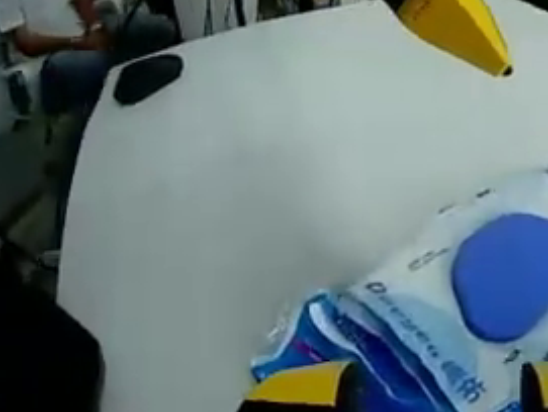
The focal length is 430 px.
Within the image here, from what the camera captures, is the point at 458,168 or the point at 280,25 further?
the point at 280,25

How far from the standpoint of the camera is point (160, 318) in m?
0.30

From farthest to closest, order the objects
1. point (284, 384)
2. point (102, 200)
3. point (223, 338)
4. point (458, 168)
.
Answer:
point (102, 200), point (458, 168), point (223, 338), point (284, 384)

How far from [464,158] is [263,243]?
7.30 inches

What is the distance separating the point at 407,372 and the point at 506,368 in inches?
2.50

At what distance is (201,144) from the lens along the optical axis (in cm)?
43.0

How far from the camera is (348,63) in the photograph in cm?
48.9

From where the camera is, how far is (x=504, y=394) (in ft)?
0.63

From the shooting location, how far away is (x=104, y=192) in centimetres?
41.3

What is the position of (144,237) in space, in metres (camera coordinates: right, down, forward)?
(-0.114, 0.027, 0.360)

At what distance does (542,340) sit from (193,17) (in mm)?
2057

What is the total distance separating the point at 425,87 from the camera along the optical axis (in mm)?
428

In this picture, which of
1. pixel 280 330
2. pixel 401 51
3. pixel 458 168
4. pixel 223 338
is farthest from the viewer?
pixel 401 51

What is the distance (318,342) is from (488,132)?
0.26 metres

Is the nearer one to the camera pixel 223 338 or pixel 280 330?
pixel 280 330

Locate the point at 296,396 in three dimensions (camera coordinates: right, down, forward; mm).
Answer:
(2, 45, 95)

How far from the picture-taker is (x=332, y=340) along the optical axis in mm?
213

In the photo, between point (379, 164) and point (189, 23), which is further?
point (189, 23)

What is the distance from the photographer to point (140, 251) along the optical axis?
13.77 inches

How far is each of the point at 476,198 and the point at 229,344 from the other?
204 mm

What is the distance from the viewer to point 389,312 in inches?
8.77

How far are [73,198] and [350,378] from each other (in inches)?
15.56

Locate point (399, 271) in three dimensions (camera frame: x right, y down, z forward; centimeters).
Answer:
(7.6, 4.1, 25.4)
